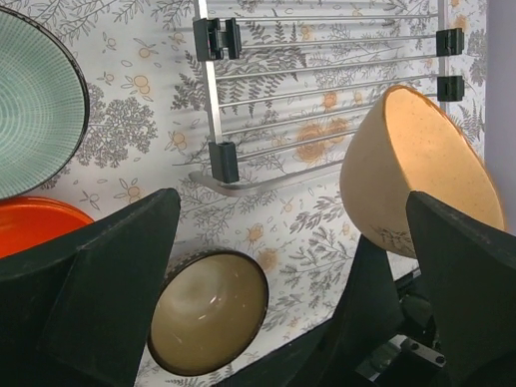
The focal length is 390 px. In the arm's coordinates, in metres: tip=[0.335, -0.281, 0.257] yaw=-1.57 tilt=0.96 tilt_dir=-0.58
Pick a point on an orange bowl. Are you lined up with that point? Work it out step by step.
Orange bowl: at (20, 222)
Where the gripper would land, going straight down: (125, 145)
Offset right in the picture ≈ -0.081 m
Offset up in the picture ≈ -0.037 m
Picture right, in the arm's axes = (cos(yaw), sin(yaw)) = (cos(-1.57), sin(-1.57)) = (0.001, -1.000)
Picture up, in the arm's axes = (-sin(yaw), cos(yaw)) = (1.000, 0.001)
Move = offset right × picture right + offset up × picture up = -0.081 × (0.001, -1.000) + (-0.037) × (1.000, 0.001) = (-0.037, 0.081) m
Goal = tip + move = (0.335, -0.281) + (-0.037, 0.081) = (0.298, -0.200) m
Distance to move = √((-0.037)² + 0.081²) = 0.089 m
Lined up (within 0.02 m)? 0.089 ≥ 0.02, so no
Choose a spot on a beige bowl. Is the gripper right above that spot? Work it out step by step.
Beige bowl: at (406, 148)
Where the gripper would land, going straight down: (125, 145)
Offset right in the picture ≈ 0.127 m
Offset up in the picture ≈ 0.006 m
Picture right, in the arm's axes = (cos(yaw), sin(yaw)) = (cos(-1.57), sin(-1.57)) = (0.001, -1.000)
Picture up, in the arm's axes = (-sin(yaw), cos(yaw)) = (1.000, 0.001)
Move = offset right × picture right + offset up × picture up = 0.127 × (0.001, -1.000) + 0.006 × (1.000, 0.001) = (0.006, -0.127) m
Goal = tip + move = (0.335, -0.281) + (0.006, -0.127) = (0.341, -0.408) m
Distance to move = √(0.006² + (-0.127)²) = 0.127 m
Lined up (within 0.02 m)? 0.127 ≥ 0.02, so no
